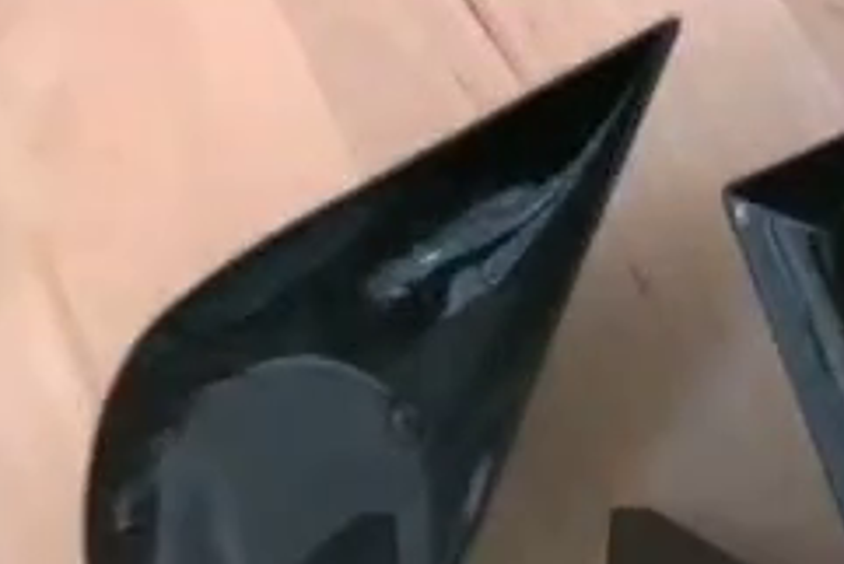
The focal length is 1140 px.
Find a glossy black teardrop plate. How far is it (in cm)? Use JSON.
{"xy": [323, 387], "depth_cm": 11.1}
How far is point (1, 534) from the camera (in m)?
0.163
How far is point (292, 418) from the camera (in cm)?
11.3
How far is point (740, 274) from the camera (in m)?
0.106
